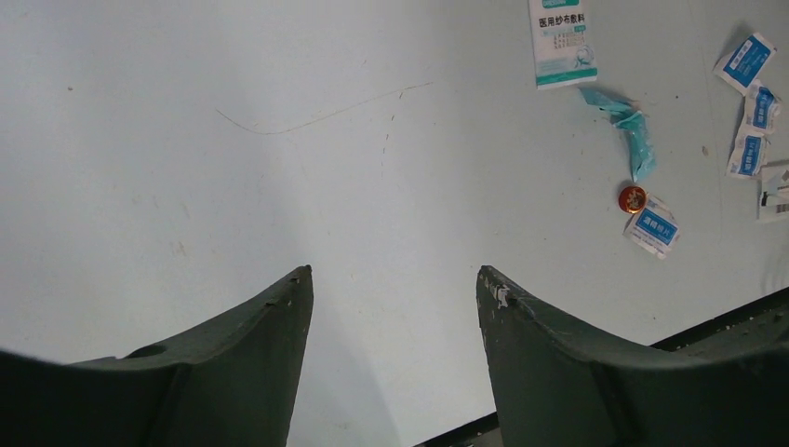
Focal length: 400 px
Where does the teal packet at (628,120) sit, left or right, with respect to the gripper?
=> Pretty sure it's right.
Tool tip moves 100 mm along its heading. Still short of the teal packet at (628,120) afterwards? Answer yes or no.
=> yes
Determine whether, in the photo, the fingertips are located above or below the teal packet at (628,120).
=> In the photo, the fingertips are below the teal packet at (628,120).
